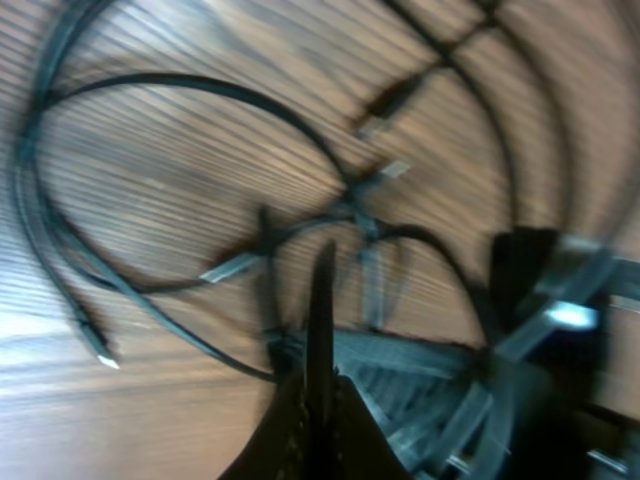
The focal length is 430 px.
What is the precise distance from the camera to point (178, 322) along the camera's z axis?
0.24m

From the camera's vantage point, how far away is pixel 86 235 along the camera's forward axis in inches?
7.62

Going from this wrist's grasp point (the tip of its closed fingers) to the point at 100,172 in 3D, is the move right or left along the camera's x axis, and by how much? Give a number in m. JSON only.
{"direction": "left", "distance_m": 0.093}

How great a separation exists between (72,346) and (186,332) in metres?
0.06

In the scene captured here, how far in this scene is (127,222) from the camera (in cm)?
20.0

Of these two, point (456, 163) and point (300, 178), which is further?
point (456, 163)

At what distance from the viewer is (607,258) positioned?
0.17m

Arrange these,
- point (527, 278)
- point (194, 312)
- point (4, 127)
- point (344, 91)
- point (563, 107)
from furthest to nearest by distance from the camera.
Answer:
point (563, 107)
point (194, 312)
point (344, 91)
point (527, 278)
point (4, 127)

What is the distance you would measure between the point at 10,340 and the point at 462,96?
0.27m

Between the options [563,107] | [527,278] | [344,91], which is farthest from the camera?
[563,107]

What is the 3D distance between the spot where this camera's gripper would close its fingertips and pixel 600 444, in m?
0.11

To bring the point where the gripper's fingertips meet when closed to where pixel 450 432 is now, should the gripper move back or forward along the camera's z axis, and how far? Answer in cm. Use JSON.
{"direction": "forward", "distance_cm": 5.7}

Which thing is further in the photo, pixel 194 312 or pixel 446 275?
pixel 446 275

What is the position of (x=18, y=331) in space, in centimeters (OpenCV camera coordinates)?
(-13.9, 4.2, 20.0)

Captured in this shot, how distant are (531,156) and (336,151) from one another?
0.17 m

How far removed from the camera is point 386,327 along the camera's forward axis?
0.34m

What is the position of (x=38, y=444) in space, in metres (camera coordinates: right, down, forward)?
(-0.153, 0.111, 0.235)

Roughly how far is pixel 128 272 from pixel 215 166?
0.07 meters

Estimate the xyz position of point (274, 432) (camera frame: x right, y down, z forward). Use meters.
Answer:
(-0.007, 0.029, 0.066)

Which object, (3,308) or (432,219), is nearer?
(3,308)

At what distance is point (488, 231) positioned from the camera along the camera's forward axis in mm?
339

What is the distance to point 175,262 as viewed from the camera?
0.22 m

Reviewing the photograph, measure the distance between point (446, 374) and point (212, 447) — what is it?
0.22 m

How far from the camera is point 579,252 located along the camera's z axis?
0.566 ft

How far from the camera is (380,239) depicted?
28.5 cm

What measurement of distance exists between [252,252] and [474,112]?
16.3cm

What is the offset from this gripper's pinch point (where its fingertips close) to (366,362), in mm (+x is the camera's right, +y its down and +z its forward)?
(15, 7, 51)
